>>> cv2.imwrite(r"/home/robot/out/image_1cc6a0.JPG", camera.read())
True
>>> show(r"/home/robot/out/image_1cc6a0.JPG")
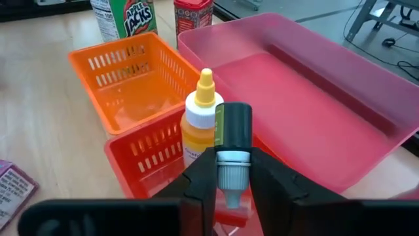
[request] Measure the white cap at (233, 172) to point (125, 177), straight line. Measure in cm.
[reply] ~9.9 centimetres
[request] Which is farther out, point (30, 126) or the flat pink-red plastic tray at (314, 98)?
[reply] The flat pink-red plastic tray at (314, 98)
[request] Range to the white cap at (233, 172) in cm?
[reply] ~9.4 centimetres
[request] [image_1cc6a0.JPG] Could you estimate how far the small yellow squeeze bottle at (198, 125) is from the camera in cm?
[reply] ~14.3 centimetres
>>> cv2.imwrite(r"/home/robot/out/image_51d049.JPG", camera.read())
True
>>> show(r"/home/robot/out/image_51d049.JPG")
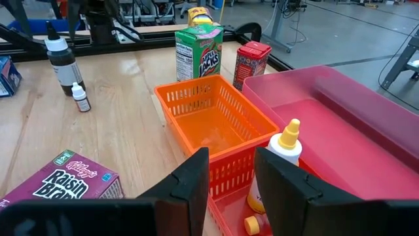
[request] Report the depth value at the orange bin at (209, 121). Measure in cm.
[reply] ~34.2 centimetres
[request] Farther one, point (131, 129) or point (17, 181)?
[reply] Point (131, 129)
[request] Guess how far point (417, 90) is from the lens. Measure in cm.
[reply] ~218.9 centimetres
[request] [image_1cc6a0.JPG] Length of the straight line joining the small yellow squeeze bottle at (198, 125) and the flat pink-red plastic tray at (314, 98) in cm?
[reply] ~22.9 centimetres
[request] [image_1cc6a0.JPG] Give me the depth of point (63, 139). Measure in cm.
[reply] ~23.5 centimetres
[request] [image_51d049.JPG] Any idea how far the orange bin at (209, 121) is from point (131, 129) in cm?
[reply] ~12.1 centimetres
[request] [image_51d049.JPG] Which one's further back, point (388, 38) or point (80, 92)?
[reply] Point (388, 38)
